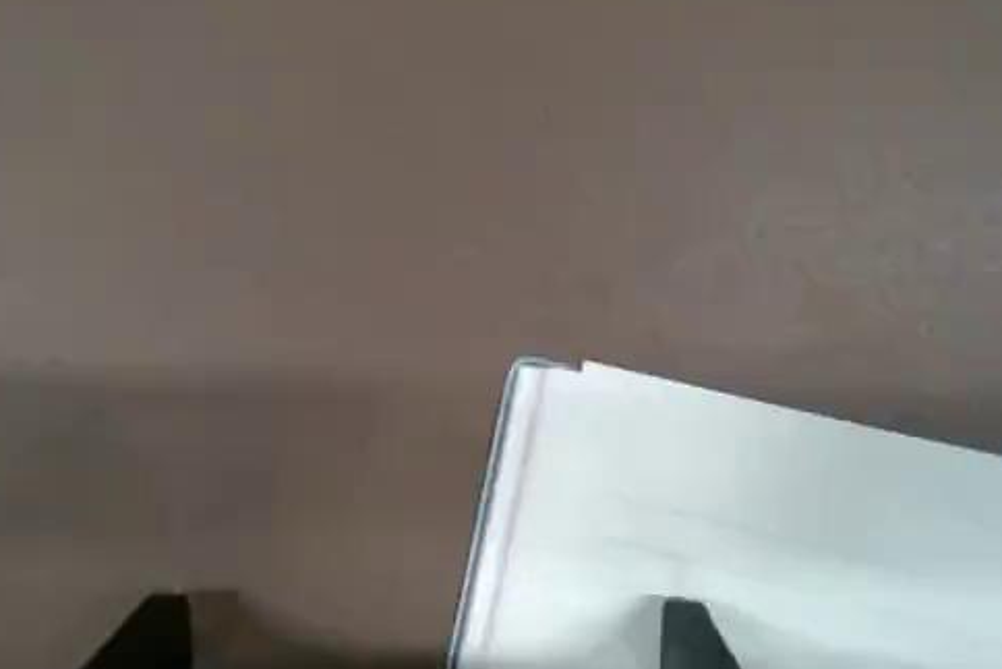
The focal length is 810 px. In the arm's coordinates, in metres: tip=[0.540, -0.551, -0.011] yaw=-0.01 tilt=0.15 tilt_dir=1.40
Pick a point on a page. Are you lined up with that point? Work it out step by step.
Page: at (802, 522)
Spot straight below the gripper: (431, 609)
Error right in the picture ≈ 0.066 m
Error up in the picture ≈ 0.020 m
Picture right, in the arm's axes = (cos(yaw), sin(yaw)) = (cos(-0.01), sin(-0.01)) = (1.000, -0.010)
Picture up, in the arm's axes = (-sin(yaw), cos(yaw)) = (0.010, 1.000)
Move = error right × picture right + error up × picture up = 0.066 × (1.000, -0.010) + 0.020 × (0.010, 1.000) = (0.066, 0.019) m
Target = tip + move = (0.540, -0.551) + (0.066, 0.019) = (0.606, -0.532) m
Distance to move = √(0.066² + 0.019²) = 0.069 m
Lined up (within 0.02 m)? 0.069 ≥ 0.02, so no
